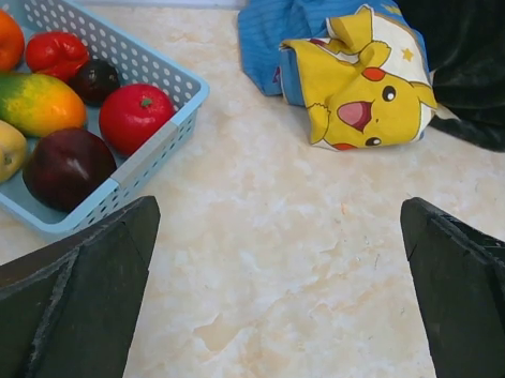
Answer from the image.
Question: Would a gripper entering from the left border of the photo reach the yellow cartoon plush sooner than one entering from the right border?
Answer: No

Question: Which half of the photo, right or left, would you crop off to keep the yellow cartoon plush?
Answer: Left

